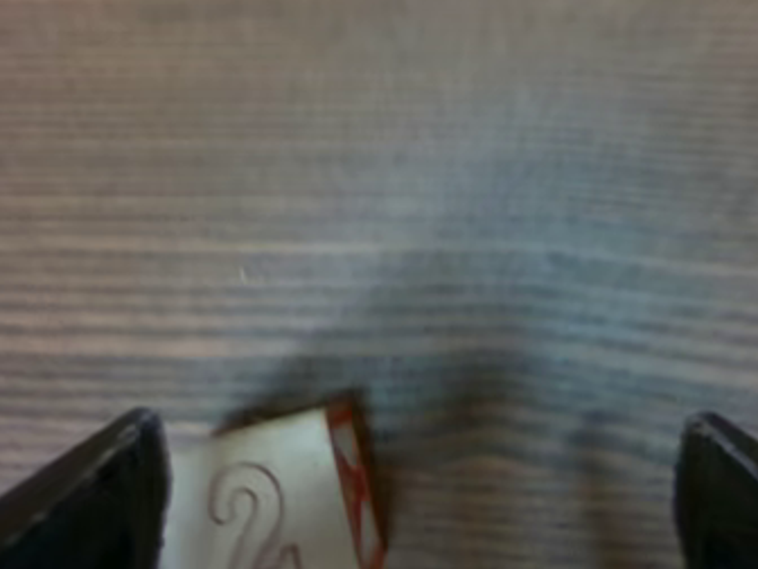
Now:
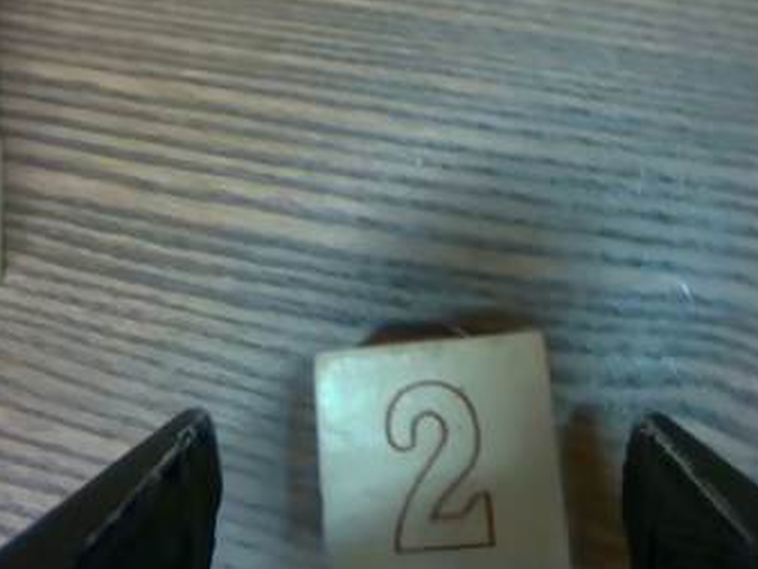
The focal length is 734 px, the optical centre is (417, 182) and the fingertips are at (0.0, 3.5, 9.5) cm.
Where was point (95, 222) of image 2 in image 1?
out of view
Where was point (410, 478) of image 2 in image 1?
[232, 544]
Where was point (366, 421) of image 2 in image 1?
[196, 503]
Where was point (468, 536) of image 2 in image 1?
out of view
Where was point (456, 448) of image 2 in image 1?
[265, 513]
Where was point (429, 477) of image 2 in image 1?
[246, 541]
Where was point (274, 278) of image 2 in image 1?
[131, 392]
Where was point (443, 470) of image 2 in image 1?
[256, 533]
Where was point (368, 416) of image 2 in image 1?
[198, 499]
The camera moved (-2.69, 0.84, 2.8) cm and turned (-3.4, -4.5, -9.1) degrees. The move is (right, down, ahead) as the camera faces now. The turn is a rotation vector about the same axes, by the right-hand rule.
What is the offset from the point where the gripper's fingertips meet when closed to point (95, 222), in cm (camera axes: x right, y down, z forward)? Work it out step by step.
In image 1: out of view, so can't triangulate
Depth ≈ 13.5 cm
Right of the camera = (x - centre x) · depth / focal length = (95 - 417) · 13.5 / 734 = -5.9 cm
Down from the camera = (y - centre y) · depth / focal length = (222 - 182) · 13.5 / 734 = 0.7 cm
Offset = (right, down, depth) - fingertips = (-5.9, 0.7, 13.5) - (0.0, 3.5, 9.5) = (-5.9, -2.8, 4.0) cm
Would the fingertips close on that exact spot? no
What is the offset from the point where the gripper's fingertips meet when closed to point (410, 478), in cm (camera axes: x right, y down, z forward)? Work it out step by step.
In image 1: (232, 544)
Lens distortion: small
Without the rotation = (232, 544) rotated by (3.4, 4.5, 9.1) degrees = (247, 458)
Disparity in x = 247 - 410 = -163 px
Pixels from centre = 247 - 417 = -170 px
Depth = (focal length · move right - pixels from centre · move ahead) / disparity = (734 · (-2.69) - (-170) · 2.8) / (-163) = (-1974.46 - (-476)) / (-163) = -1498.46 / (-163) = 9.2 cm
Right of the camera = (x - centre x) · depth / focal length = (410 - 417) · 9.2 / 734 = -0.1 cm
Down from the camera = (y - centre y) · depth / focal length = (478 - 182) · 9.2 / 734 = 3.7 cm
Offset = (right, down, depth) - fingertips = (-0.1, 3.7, 9.2) - (0.0, 3.5, 9.5) = (-0.1, 0.2, -0.3) cm
Would the fingertips close on that exact spot? yes
